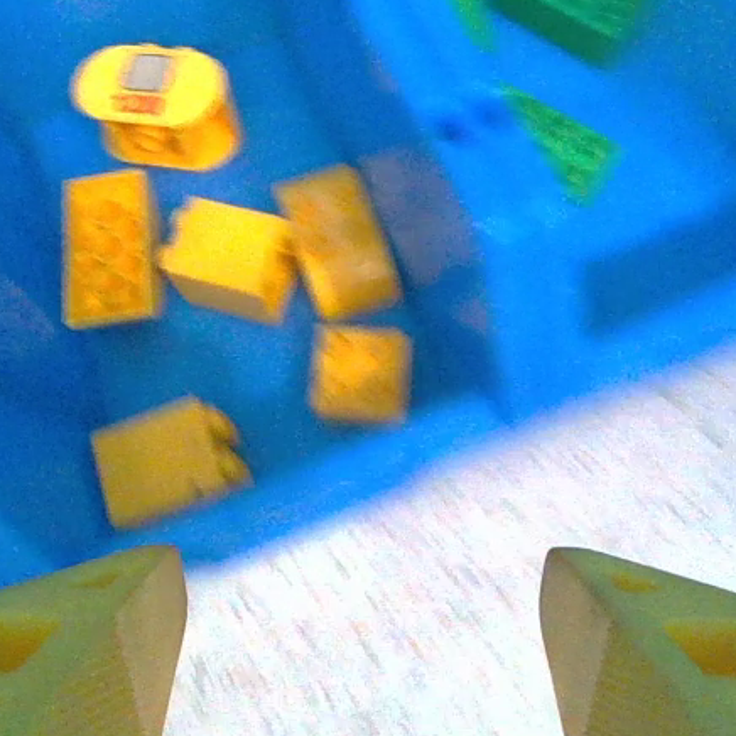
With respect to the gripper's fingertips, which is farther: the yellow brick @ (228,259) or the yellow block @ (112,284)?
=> the yellow block
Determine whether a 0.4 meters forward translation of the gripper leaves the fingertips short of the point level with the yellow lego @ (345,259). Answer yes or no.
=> no
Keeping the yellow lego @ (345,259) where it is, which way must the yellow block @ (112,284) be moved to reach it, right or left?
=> right
